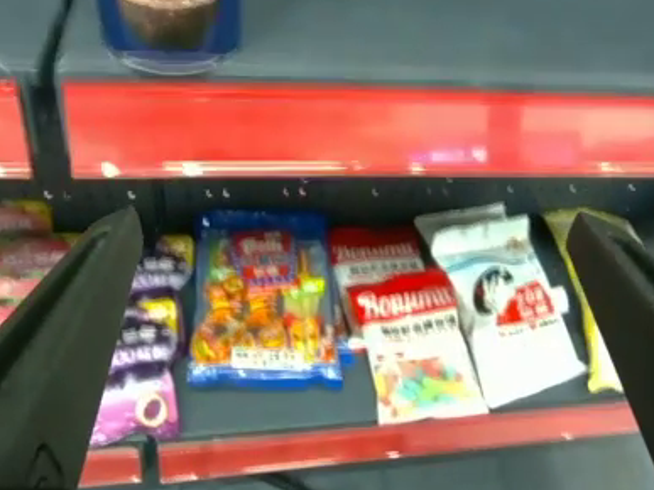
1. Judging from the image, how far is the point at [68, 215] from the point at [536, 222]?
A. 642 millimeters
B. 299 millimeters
A
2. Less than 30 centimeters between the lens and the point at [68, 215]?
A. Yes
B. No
B
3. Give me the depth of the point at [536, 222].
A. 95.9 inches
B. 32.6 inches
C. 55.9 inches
B
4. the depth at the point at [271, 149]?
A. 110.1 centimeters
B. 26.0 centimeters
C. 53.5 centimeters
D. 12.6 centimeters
B
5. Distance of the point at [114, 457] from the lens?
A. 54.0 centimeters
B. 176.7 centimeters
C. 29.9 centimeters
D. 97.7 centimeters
A
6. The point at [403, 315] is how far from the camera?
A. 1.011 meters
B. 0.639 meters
B
